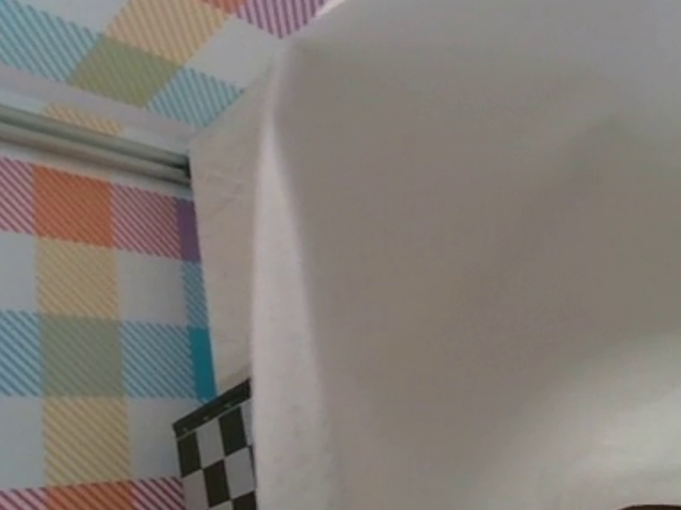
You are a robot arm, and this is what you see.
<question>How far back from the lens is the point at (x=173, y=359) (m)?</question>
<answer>0.804 meters</answer>
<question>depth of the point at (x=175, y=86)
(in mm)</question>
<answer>773 millimeters</answer>
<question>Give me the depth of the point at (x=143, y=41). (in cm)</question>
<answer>70.7 centimeters</answer>
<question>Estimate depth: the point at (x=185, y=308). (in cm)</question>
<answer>84.7 centimeters</answer>
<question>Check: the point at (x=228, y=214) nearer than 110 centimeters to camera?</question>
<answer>Yes</answer>
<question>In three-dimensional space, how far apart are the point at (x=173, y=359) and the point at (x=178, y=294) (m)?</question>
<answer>0.086 meters</answer>
